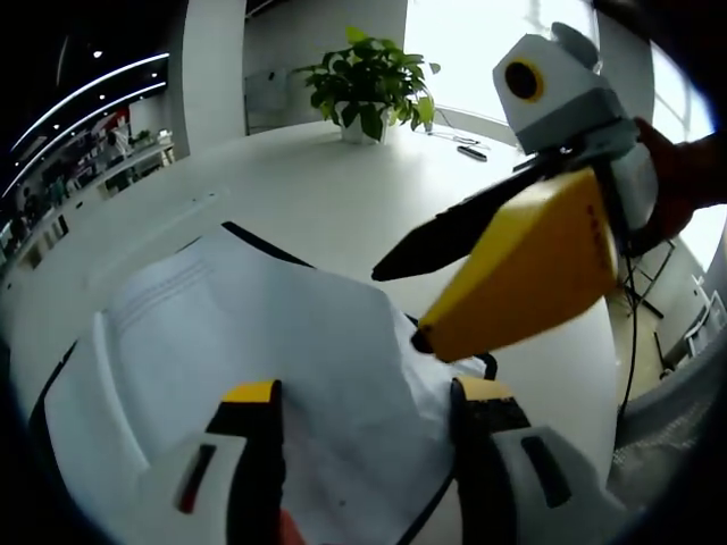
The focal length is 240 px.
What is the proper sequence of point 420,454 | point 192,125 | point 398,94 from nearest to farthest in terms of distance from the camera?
point 420,454
point 398,94
point 192,125

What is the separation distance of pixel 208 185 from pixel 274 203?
20.9cm

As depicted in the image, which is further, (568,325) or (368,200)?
(368,200)

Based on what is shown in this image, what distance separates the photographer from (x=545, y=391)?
0.121m

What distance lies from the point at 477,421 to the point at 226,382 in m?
0.132

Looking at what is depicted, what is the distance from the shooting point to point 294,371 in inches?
4.88

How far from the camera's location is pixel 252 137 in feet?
2.521

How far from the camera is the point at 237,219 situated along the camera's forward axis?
0.881 feet

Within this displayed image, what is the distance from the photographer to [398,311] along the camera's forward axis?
160mm

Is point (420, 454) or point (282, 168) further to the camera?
point (282, 168)

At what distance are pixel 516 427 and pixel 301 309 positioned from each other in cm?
14.4

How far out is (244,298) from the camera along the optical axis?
0.165m

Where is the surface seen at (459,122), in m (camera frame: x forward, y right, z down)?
(1.678, 0.808, -1.307)

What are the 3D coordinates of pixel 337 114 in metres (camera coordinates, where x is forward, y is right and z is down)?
(0.516, -0.074, -0.405)

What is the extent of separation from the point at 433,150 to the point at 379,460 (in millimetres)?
726

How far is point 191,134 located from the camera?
1639mm

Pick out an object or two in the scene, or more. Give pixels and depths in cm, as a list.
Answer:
- potted plant (369,85): 46.1 cm

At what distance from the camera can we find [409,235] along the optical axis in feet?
0.423
